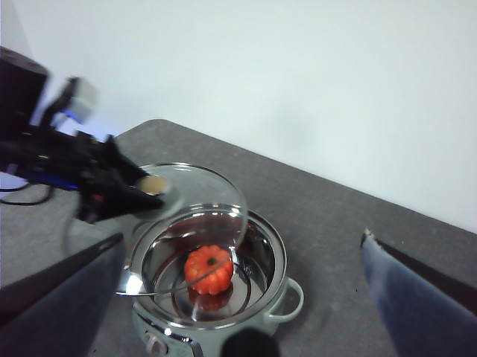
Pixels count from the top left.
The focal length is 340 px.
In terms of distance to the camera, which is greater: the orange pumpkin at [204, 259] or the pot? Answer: orange pumpkin
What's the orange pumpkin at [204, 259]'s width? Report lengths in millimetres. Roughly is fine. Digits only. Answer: 78
